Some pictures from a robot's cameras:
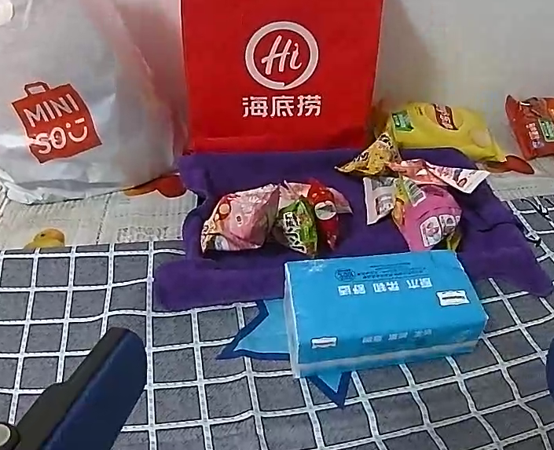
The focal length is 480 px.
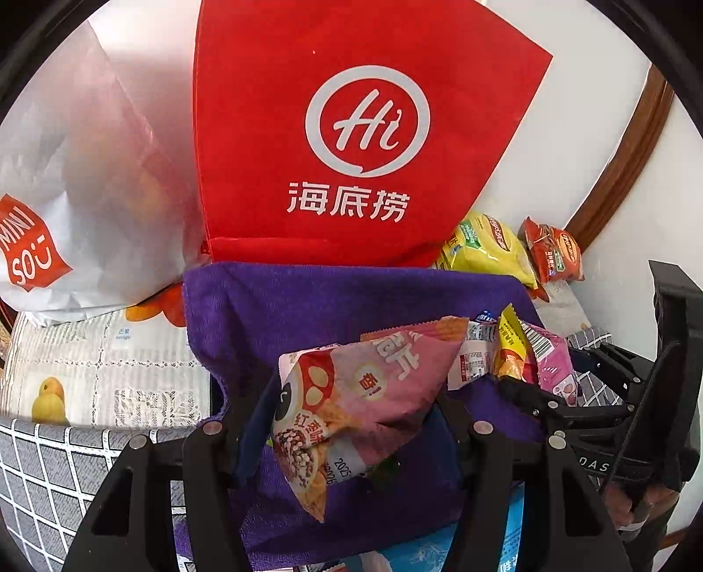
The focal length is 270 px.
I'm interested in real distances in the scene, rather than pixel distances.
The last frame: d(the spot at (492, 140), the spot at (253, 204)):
18.9 centimetres
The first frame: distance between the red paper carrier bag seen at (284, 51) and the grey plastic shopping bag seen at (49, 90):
27.1 centimetres
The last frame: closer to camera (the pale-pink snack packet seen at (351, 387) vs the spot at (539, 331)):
The pale-pink snack packet seen at (351, 387)
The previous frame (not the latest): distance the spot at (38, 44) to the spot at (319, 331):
38.7 centimetres
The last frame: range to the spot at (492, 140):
15.7 centimetres
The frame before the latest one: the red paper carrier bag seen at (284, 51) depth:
53.0 centimetres
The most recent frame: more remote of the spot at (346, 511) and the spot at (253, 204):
The spot at (253, 204)
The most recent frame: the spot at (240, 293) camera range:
19.6 centimetres
